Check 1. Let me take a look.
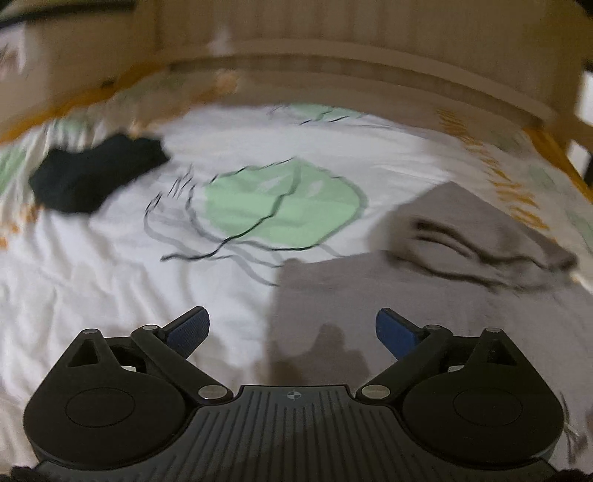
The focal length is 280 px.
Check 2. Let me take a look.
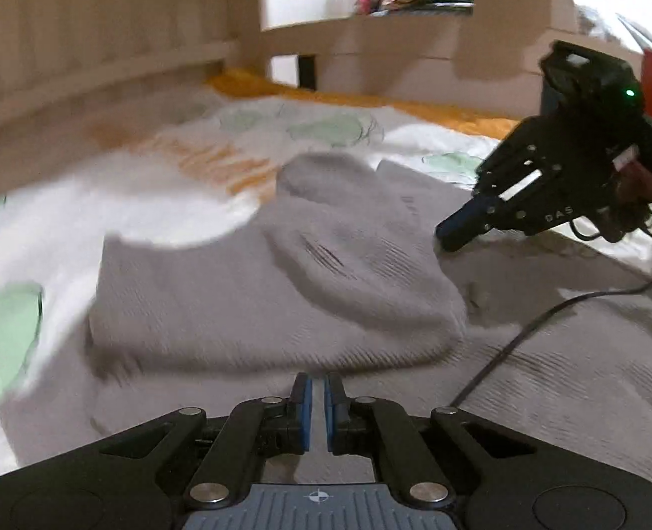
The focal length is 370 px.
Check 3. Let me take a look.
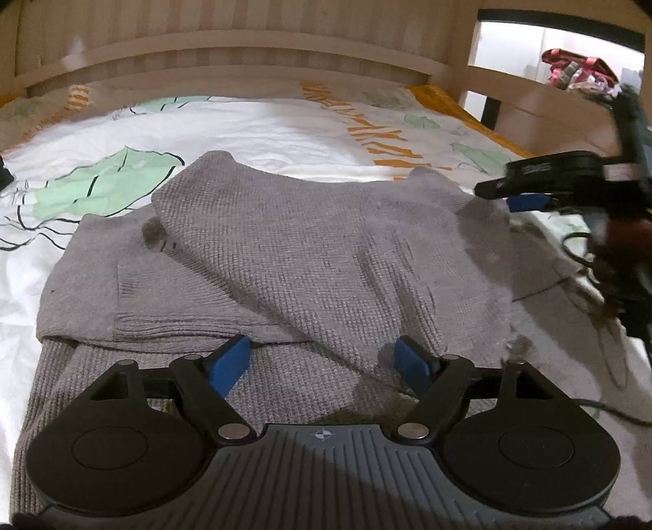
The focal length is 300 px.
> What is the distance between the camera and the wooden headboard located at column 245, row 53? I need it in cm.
approx. 83.0 cm
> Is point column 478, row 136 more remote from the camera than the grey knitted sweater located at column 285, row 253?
yes
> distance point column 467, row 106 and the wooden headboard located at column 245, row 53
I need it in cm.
approx. 84.7 cm
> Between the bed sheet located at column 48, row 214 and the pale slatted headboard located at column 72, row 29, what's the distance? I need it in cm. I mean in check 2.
approx. 74.8 cm
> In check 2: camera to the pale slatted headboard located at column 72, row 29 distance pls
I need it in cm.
approx. 71.5 cm
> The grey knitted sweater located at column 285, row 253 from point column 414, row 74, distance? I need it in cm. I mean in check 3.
approx. 118.7 cm
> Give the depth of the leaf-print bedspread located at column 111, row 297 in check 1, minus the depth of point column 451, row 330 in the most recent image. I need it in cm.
5.7 cm
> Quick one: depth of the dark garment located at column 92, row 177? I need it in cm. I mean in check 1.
approx. 30.9 cm
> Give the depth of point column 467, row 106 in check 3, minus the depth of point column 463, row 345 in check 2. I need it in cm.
74.7 cm
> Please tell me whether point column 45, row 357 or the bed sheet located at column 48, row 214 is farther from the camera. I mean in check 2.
the bed sheet located at column 48, row 214
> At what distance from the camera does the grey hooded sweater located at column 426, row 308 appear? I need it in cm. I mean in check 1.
approx. 20.1 cm
